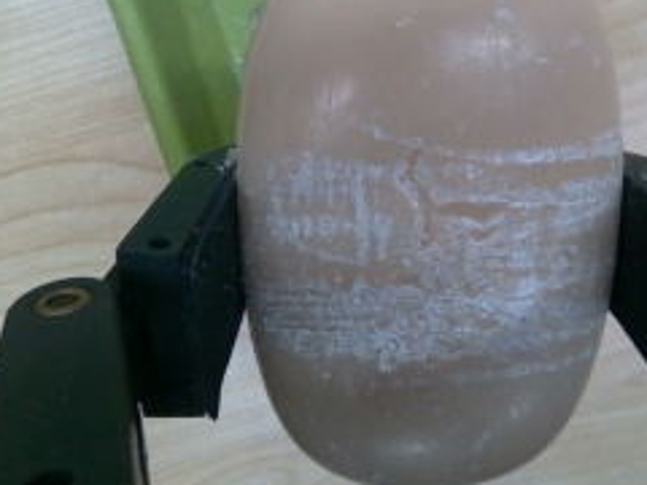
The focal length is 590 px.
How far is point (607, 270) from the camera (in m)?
0.079
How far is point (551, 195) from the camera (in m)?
0.070
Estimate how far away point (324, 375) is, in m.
0.076
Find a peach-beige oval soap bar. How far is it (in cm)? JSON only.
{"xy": [429, 138], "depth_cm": 6.7}
